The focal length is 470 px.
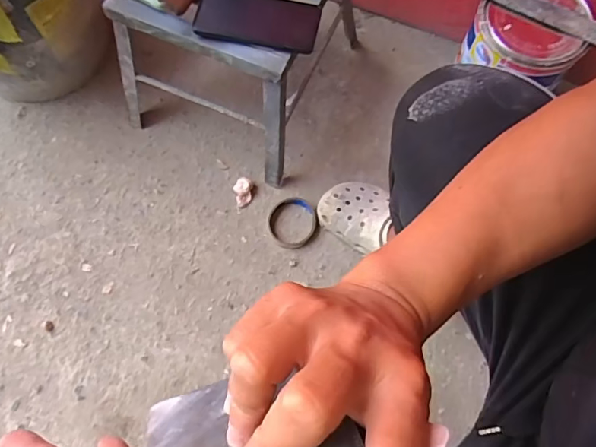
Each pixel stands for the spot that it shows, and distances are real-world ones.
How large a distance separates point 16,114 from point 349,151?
61.0 centimetres

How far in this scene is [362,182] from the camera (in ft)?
2.732

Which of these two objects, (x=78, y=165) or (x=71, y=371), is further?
(x=78, y=165)

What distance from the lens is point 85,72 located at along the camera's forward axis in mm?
857

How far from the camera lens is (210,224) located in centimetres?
80.6

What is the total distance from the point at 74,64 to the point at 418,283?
31.13 inches

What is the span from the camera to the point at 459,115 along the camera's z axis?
34.8cm

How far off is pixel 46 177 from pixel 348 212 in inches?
20.62

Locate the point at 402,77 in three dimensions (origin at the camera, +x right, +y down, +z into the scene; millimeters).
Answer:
(202, -283, 919)

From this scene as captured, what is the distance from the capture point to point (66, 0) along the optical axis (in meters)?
0.739

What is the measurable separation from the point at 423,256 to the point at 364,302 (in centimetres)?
4.8

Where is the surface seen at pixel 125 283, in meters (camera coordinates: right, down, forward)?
(-0.282, 0.099, 0.771)

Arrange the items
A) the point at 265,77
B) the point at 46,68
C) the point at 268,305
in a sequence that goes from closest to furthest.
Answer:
the point at 268,305
the point at 265,77
the point at 46,68

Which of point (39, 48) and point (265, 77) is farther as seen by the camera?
point (39, 48)

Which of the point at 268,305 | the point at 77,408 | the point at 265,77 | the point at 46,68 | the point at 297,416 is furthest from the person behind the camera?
the point at 46,68

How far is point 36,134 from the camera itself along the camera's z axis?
2.775ft

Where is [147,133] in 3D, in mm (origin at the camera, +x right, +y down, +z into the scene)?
(-275, -164, 862)

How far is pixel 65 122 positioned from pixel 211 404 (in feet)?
2.554

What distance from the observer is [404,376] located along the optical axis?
188 mm

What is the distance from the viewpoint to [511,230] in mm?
276

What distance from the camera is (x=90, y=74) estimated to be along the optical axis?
2.850ft

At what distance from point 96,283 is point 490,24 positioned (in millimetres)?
727
